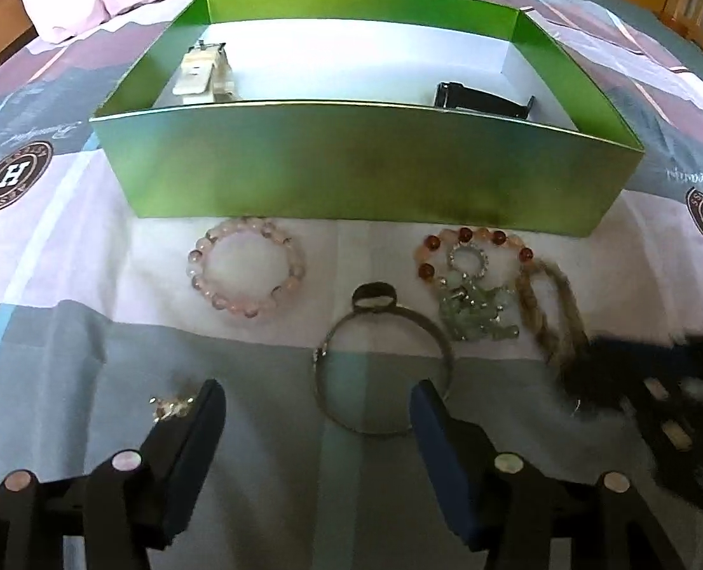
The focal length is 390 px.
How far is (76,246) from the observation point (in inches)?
7.05

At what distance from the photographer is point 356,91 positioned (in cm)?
27.2

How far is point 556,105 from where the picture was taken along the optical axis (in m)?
0.231

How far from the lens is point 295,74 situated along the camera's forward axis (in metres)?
0.283

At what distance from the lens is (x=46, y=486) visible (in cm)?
5.9

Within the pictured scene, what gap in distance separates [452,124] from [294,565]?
0.601ft

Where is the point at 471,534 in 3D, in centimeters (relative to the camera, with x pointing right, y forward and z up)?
(2.5, 6.4, -5.0)

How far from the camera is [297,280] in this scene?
0.181 m

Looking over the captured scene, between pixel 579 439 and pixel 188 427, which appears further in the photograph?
pixel 579 439

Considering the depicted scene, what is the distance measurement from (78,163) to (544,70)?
0.354 metres

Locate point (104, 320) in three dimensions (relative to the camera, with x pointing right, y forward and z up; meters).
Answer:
(-0.117, 0.159, -0.017)

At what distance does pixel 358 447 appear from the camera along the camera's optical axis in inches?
5.64

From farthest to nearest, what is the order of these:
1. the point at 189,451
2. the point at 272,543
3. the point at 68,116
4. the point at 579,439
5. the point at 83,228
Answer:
1. the point at 68,116
2. the point at 83,228
3. the point at 579,439
4. the point at 272,543
5. the point at 189,451

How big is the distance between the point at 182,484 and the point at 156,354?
9.9 cm

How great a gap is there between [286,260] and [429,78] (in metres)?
0.217

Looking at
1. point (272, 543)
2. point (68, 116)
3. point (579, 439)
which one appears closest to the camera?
point (272, 543)

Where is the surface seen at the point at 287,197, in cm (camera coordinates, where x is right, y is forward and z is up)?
(-3.1, 18.7, 4.3)

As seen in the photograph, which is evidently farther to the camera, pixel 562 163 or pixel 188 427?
pixel 562 163

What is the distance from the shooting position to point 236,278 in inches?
7.08

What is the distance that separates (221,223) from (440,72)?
0.775 ft

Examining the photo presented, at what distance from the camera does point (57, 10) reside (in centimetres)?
32.2

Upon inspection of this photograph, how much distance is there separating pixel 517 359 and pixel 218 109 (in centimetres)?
16.9

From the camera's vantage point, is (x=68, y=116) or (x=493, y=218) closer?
(x=493, y=218)
